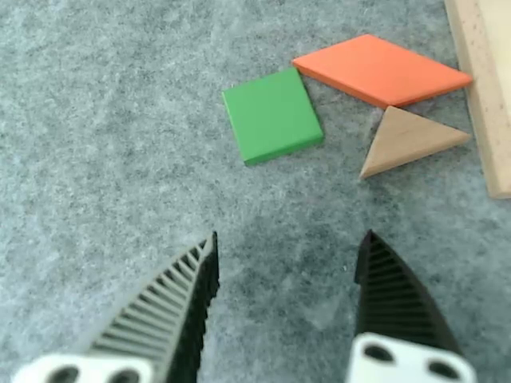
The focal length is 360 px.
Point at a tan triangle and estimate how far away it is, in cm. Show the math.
Pixel: (407, 144)
Edges: (398, 108), (416, 159)
Apparent size = √((416 − 398)² + (159 − 108)²) = 54 px
Physical size ≈ 2.1 cm
Depth = focal length × physical size ÷ apparent size = 360 × 2.1 ÷ 54 = 14.0 cm
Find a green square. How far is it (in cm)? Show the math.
Pixel: (273, 116)
Edges: (232, 129), (310, 103)
Apparent size = √((310 − 232)² + (129 − 103)²) = 82 px
Physical size ≈ 3.2 cm
Depth = focal length × physical size ÷ apparent size = 360 × 3.2 ÷ 82 = 14.0 cm
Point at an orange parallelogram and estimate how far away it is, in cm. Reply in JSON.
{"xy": [382, 71], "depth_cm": 14.6}
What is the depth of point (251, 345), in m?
0.131
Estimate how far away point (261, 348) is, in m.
0.130
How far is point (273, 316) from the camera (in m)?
0.132
